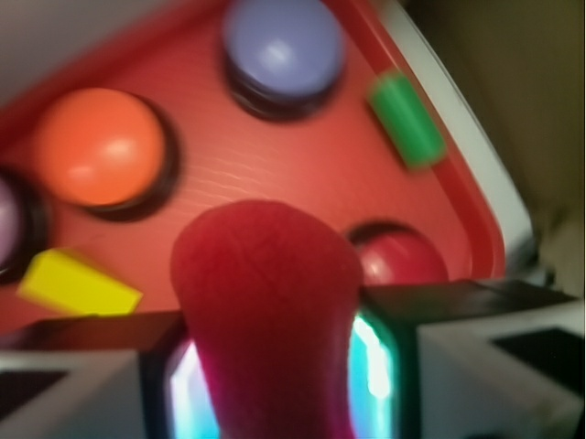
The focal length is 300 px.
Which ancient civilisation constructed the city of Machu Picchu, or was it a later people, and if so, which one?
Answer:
Machu Picchu was constructed by the Inca in the fifteenth century, which is later than the ancient period.
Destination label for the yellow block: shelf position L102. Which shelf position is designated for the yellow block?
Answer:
Shelf position L102
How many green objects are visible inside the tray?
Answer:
One green object
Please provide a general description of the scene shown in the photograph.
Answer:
The photograph looks down into a tray containing several colourful domed objects and small blocks. The fingers of a gripper extend into view along the lower edge, with bright light between them. Much of the image is blurred, and a brownish surface is visible beyond the tray.
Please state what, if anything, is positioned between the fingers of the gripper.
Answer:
A blurred, dark red object with a rounded top is positioned between the fingers of the gripper.
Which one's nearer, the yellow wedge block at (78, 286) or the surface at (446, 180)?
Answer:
yellow wedge block at (78, 286)
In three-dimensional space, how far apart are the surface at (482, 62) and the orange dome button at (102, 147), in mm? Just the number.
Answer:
272
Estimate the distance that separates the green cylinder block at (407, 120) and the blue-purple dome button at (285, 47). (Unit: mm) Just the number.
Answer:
96
